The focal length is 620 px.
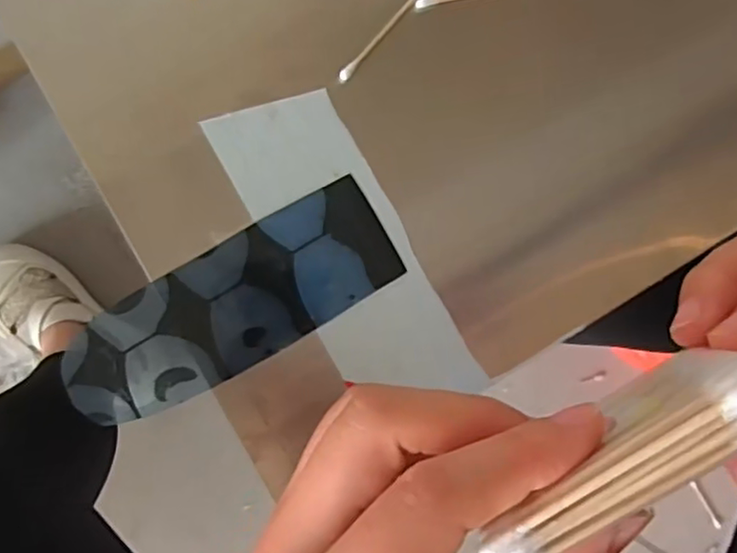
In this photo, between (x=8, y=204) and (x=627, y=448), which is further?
(x=8, y=204)

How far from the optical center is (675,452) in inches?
5.44

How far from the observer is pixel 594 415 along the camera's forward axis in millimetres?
151

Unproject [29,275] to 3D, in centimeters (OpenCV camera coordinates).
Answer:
(-37.4, -0.1, 66.9)

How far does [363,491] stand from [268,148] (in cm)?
20.9

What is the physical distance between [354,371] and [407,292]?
0.05 metres

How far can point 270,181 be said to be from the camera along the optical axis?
318 millimetres

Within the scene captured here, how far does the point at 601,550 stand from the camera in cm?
15.1

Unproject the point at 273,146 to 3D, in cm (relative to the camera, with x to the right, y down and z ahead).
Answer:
(-4.9, -6.7, 31.7)

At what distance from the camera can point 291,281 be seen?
31.9 centimetres

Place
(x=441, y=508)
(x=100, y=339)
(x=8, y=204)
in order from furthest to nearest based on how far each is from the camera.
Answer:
(x=8, y=204)
(x=100, y=339)
(x=441, y=508)

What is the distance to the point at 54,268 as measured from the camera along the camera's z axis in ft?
2.30

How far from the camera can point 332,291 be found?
0.32 m

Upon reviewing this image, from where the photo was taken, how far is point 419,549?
0.13m

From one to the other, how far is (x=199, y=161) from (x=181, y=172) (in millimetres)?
11

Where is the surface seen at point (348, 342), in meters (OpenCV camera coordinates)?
(-0.011, 0.034, 0.321)

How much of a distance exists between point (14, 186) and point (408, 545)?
73.9 centimetres

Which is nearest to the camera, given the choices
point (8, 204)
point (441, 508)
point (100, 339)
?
point (441, 508)

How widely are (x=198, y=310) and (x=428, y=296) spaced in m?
0.12

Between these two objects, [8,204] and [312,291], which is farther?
[8,204]

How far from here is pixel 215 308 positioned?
31.2 cm

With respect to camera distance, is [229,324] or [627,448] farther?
[229,324]

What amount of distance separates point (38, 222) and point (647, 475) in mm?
761
